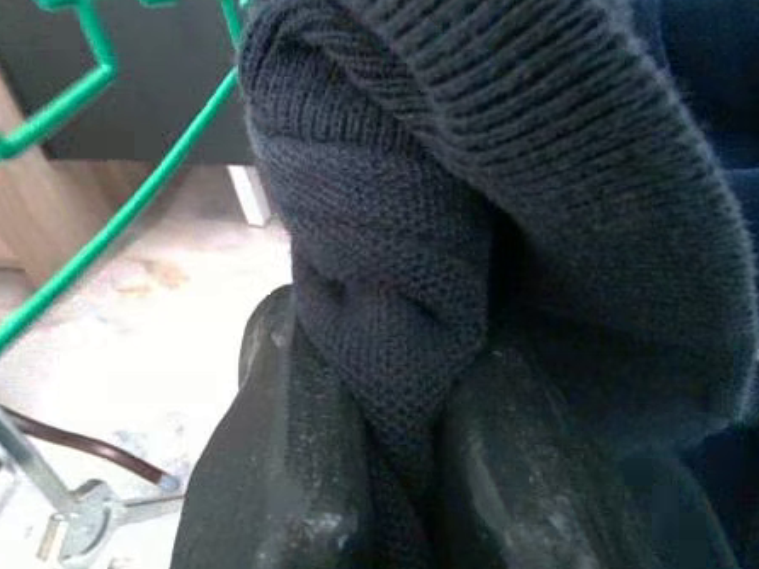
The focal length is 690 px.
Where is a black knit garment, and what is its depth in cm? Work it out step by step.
Pixel: (479, 152)
Opposite edges: (295, 285), (725, 189)
Size in pixels = √((725 − 295)² + (285 − 189)²) = 441 px
Actual size ≈ 4.1 cm
Depth = focal length × actual size / size in pixels = 690 × 4.1 / 441 = 6.4 cm
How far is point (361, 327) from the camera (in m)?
0.07
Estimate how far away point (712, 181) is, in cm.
6.1
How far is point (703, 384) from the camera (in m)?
0.08
